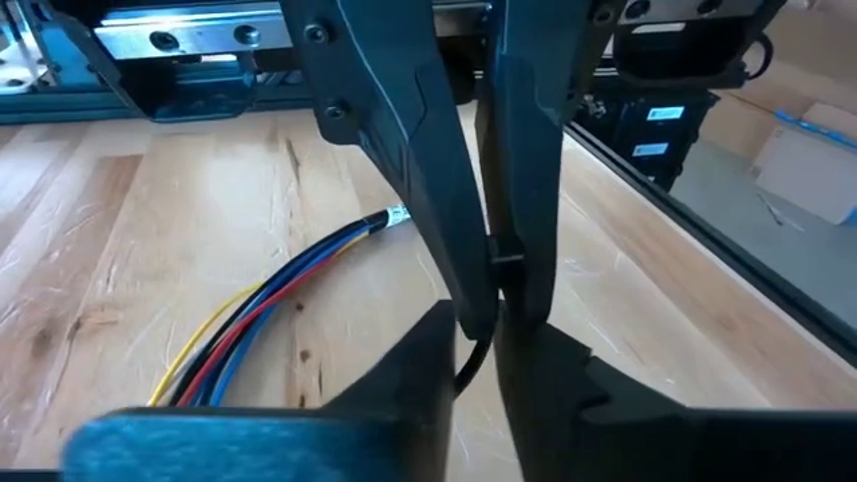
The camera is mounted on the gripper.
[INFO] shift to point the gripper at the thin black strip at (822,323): 7.0 in to the right and 2.0 in down
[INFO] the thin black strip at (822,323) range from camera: 8.1 in
